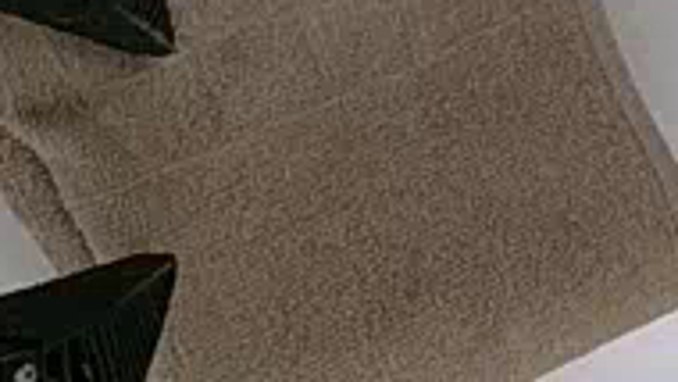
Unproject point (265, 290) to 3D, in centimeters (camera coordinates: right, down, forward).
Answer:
(-2.0, 2.8, 22.8)

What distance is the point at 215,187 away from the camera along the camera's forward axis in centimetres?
22.2

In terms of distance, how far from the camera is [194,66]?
212 millimetres

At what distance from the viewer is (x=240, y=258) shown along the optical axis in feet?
0.740

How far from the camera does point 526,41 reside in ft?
0.764

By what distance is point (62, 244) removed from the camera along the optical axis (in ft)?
0.752

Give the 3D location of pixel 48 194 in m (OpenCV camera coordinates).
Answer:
(-0.079, 0.001, 0.226)

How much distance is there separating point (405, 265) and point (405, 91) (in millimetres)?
52

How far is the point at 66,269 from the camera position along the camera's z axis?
231 millimetres

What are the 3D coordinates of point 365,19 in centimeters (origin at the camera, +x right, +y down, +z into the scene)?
(0.8, -4.9, 21.9)

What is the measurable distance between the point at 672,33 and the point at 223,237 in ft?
0.626

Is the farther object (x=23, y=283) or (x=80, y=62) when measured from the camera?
(x=23, y=283)

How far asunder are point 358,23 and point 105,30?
6.8cm

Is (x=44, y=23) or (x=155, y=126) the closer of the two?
(x=44, y=23)

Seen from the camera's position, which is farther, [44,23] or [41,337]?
[44,23]

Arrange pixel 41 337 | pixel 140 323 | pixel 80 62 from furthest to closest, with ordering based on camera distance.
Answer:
pixel 80 62, pixel 140 323, pixel 41 337

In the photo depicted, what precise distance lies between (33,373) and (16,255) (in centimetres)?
13.1

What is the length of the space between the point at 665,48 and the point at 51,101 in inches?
8.65

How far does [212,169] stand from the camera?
8.71 inches

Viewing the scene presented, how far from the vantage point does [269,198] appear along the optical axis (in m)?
0.226

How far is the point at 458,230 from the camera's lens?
236 millimetres

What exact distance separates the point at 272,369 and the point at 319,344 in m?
0.015

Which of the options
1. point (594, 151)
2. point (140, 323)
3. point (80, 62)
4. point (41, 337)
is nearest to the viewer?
point (41, 337)
